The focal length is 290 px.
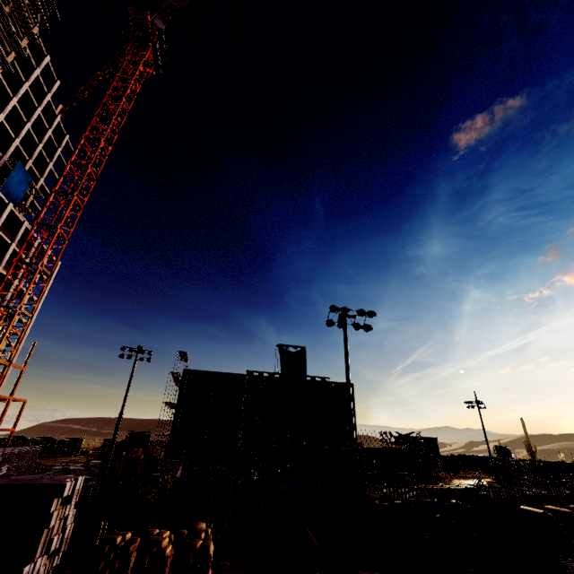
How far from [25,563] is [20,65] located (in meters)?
67.3

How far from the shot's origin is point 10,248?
134 ft

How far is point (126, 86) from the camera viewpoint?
152 feet

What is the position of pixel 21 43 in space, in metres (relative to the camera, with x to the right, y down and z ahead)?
(-37.15, -34.02, 40.09)

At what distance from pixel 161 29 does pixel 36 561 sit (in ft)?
236

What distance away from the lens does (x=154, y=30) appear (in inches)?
2116

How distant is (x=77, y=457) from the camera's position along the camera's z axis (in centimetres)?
4759

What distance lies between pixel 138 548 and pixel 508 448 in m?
56.4

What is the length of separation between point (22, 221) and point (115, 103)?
22.4 meters

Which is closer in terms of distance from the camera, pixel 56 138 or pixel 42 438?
pixel 42 438

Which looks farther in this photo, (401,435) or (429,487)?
(401,435)

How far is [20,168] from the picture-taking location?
43375mm

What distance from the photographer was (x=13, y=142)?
1721 inches

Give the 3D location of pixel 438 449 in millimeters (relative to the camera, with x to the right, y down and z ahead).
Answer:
(25193, 27136, 47844)

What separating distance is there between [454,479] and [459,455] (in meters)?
14.5

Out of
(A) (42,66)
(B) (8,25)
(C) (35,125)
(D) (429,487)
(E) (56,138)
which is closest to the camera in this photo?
(D) (429,487)

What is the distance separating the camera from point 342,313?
16.2 m

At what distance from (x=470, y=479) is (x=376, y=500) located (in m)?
43.2

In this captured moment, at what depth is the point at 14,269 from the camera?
47906mm

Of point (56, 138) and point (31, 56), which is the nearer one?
point (31, 56)

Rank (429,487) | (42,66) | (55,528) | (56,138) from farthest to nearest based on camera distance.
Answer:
(56,138), (42,66), (429,487), (55,528)

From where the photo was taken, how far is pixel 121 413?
23.7 metres
